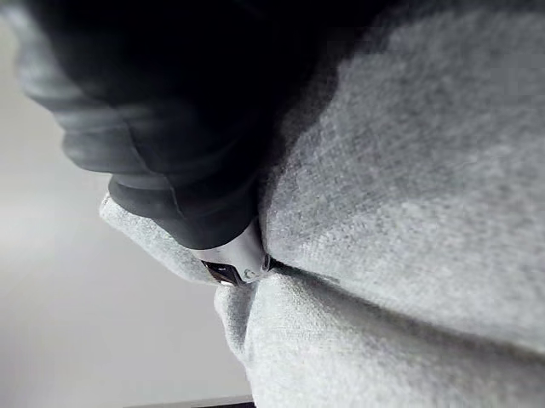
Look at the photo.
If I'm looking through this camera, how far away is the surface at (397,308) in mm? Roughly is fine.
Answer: That's 71 mm.
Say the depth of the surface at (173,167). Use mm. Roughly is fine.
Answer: Its depth is about 61 mm.
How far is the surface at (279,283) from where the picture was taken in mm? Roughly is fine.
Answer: Around 99 mm.
